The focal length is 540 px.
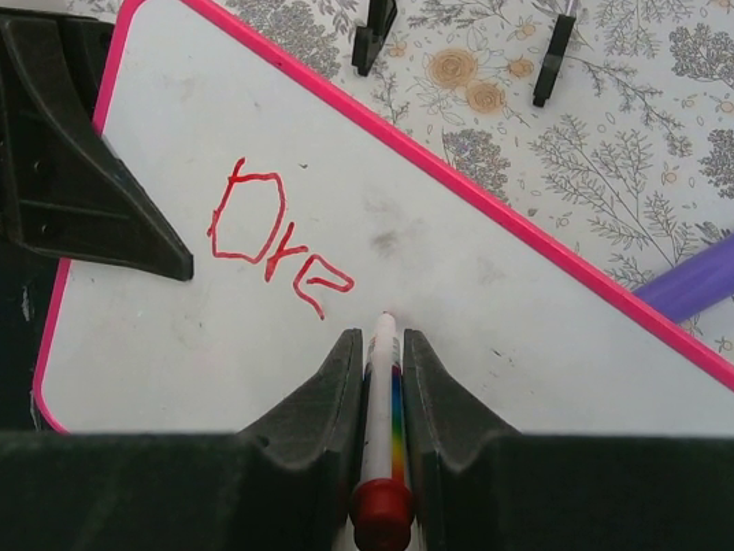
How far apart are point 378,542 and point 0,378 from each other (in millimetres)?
467

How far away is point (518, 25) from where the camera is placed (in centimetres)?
44.1

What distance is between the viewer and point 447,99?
0.434 metres

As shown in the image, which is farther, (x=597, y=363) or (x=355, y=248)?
(x=355, y=248)

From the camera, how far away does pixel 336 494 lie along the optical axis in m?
0.069

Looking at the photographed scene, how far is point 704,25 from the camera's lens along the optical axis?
1.330 ft

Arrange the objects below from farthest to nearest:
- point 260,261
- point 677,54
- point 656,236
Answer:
point 677,54
point 656,236
point 260,261

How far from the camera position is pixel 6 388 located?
17.27 inches

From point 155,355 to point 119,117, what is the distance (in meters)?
0.114

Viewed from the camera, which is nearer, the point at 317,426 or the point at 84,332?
the point at 317,426

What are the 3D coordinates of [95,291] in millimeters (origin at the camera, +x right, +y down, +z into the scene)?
(-137, 8, 276)

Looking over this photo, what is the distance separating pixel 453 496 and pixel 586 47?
0.459 metres

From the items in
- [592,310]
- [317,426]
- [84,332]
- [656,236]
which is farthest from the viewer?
[656,236]

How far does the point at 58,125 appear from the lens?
0.224 m

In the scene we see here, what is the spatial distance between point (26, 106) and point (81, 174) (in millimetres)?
33

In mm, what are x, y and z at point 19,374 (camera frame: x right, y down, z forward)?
(-278, 79, 440)

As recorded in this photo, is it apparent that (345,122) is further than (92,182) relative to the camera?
No

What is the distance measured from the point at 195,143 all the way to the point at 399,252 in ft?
0.317

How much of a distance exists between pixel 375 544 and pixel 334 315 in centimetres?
13.7

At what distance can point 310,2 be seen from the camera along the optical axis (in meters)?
0.496

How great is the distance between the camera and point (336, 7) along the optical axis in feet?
1.599

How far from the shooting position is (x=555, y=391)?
185 mm

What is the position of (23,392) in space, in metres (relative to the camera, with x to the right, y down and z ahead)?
(-0.271, 0.093, 0.434)
